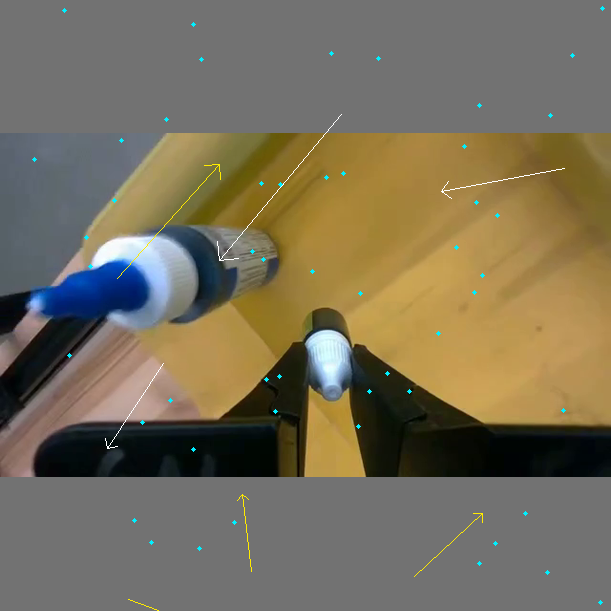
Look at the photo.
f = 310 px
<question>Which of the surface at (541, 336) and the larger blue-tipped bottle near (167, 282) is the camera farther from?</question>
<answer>I'd go with the surface at (541, 336).</answer>
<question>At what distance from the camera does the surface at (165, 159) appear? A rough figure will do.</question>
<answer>116 mm, roughly.</answer>
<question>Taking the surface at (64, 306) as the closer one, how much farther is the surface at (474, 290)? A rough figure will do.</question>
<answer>My estimate is 92 mm.</answer>
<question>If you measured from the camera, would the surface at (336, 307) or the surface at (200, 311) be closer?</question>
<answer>The surface at (200, 311), by the look of it.</answer>
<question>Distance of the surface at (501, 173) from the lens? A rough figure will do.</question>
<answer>About 144 mm.</answer>
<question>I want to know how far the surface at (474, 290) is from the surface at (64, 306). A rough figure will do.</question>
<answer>Best guess: 166 mm.</answer>
